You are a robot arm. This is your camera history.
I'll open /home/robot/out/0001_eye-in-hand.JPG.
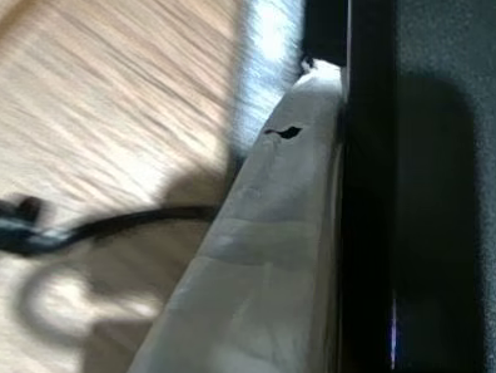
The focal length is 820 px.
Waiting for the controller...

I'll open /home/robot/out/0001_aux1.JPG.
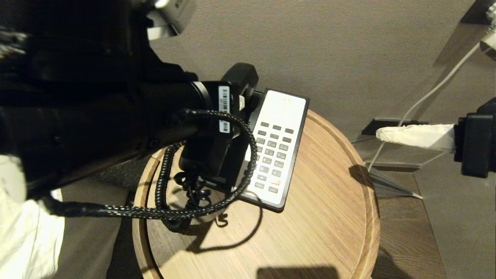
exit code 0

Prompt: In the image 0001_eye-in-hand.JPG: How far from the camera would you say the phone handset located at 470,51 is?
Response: Approx. 9.7 cm

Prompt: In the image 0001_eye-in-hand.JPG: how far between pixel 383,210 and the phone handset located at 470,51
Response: Approx. 2.3 cm

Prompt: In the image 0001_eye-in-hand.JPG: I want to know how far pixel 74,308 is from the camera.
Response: Approx. 24.9 cm

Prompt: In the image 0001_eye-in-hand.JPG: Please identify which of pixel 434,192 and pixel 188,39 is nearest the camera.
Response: Pixel 434,192

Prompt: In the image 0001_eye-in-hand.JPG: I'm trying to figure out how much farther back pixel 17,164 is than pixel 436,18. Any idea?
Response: Approx. 15.1 cm

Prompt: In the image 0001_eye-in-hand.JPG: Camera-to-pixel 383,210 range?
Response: Approx. 9.4 cm

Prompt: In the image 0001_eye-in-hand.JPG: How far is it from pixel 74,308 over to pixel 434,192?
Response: Approx. 17.3 cm

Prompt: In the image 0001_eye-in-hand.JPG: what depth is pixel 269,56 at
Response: Approx. 20.9 cm

